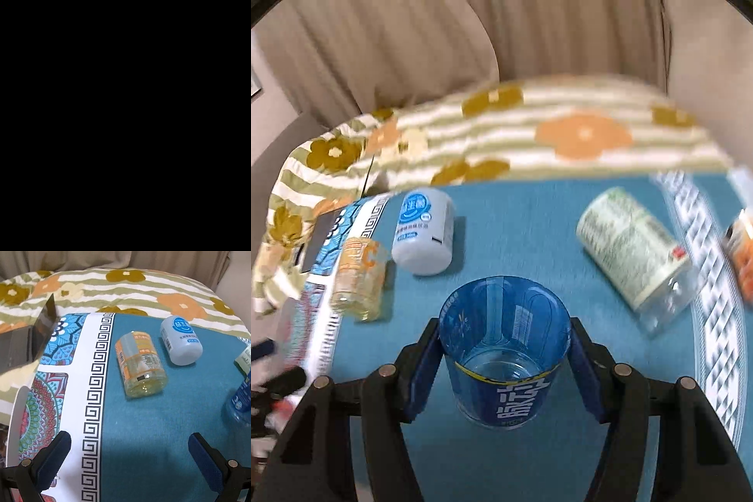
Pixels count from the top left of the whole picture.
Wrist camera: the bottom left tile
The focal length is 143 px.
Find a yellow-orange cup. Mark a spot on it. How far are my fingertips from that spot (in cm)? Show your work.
Where the fingertips would meet: pixel (130, 430), depth: about 13.1 cm
Yellow-orange cup: pixel (143, 364), depth: about 17.1 cm
Ahead = object depth - fingertip depth = 17.1 - 13.1 = 4.0 cm
Right of the fingertips: about 1.6 cm
Down from the fingertips: about -6.9 cm
Distance = sqrt(ahead^2 + right^2 + down^2) = sqrt(4.0^2 + 1.6^2 + (-6.9)^2) = 8.1 cm
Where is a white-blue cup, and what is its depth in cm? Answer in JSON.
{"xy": [181, 340], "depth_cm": 19.9}
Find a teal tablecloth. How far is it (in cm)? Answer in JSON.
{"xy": [154, 424], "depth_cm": 20.1}
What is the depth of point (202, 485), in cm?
16.5
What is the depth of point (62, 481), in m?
0.155
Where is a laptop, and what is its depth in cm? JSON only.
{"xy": [25, 341], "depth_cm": 48.2}
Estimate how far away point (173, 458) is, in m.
0.182
